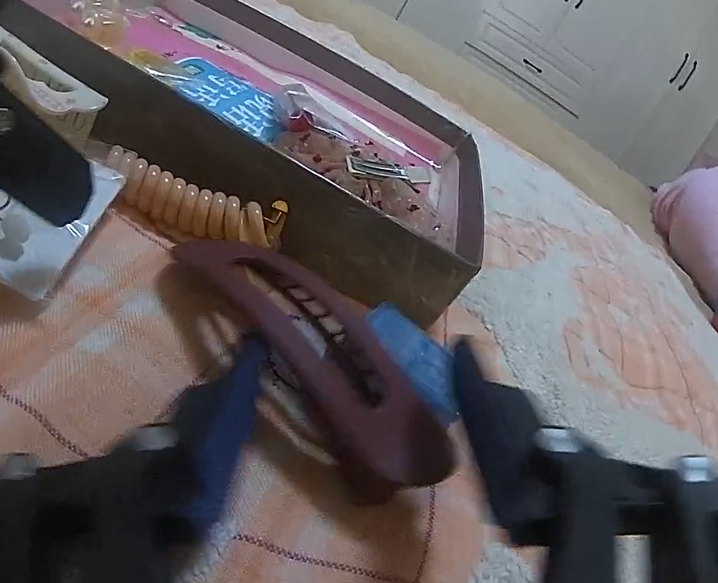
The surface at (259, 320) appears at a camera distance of 12.6 cm.
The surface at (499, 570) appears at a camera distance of 11.9 cm.
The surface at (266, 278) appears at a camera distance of 14.3 cm.
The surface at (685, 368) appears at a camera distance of 32.8 cm.
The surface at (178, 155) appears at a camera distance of 17.5 cm.
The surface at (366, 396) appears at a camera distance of 12.0 cm.
